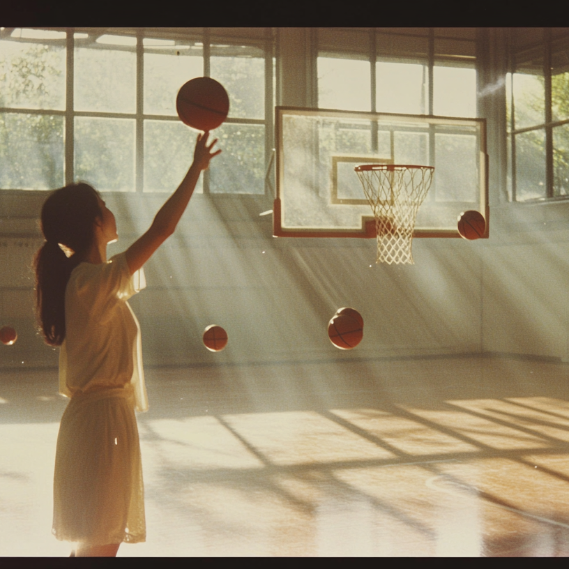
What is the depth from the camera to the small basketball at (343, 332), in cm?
575.0
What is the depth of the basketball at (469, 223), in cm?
867.2
